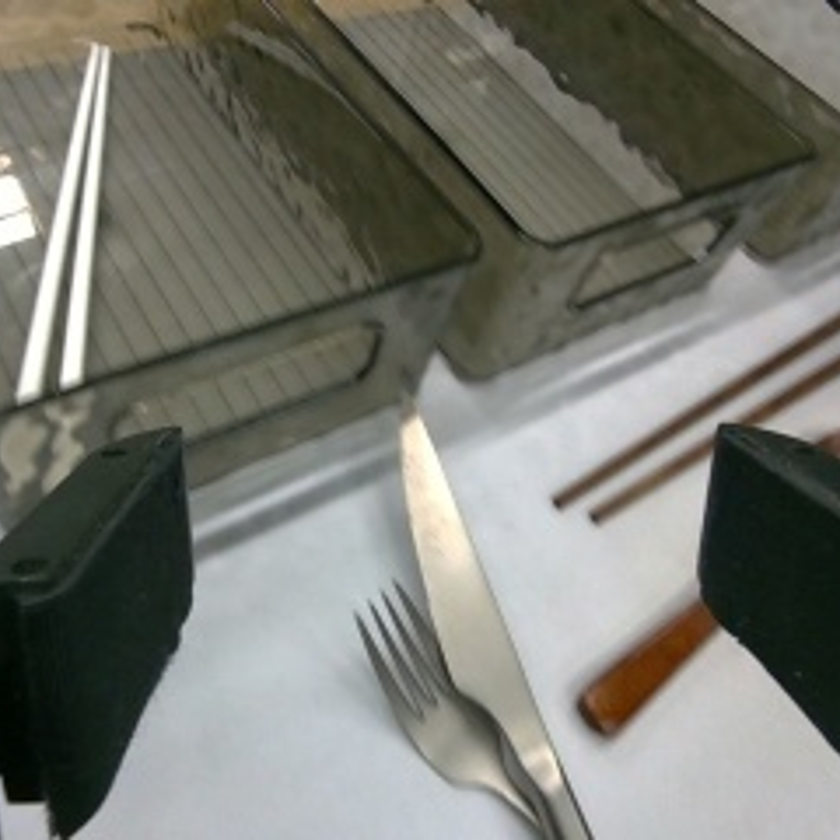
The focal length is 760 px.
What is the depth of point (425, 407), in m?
0.287
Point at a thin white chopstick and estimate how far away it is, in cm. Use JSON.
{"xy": [47, 306], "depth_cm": 26.9}
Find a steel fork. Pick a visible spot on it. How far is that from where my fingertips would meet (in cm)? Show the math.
Where the fingertips would meet: pixel (452, 470), depth ≈ 11.4 cm
Steel fork: pixel (446, 726), depth ≈ 22.1 cm
Forward = object depth − fingertip depth = 22.1 − 11.4 = 10.7 cm
Right of the fingertips ≈ 0.7 cm
Down from the fingertips ≈ 8.2 cm
Distance = √(forward² + right² + down²) = √(10.7² + 0.7² + 8.2²) = 13.5 cm
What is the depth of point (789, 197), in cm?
35.0
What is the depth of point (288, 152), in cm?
31.3
